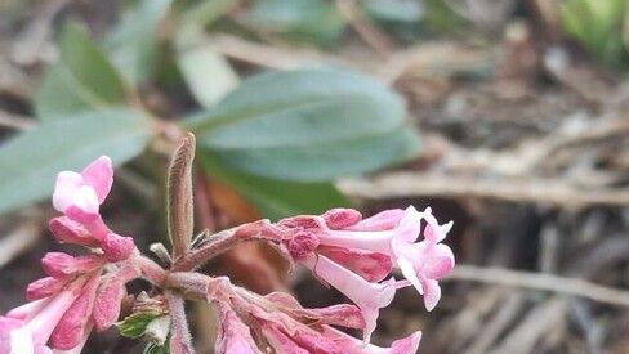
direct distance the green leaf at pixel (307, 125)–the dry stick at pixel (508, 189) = 8.6 centimetres.
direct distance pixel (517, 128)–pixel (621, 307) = 10.9 centimetres.
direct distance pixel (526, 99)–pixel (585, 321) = 14.7 centimetres.
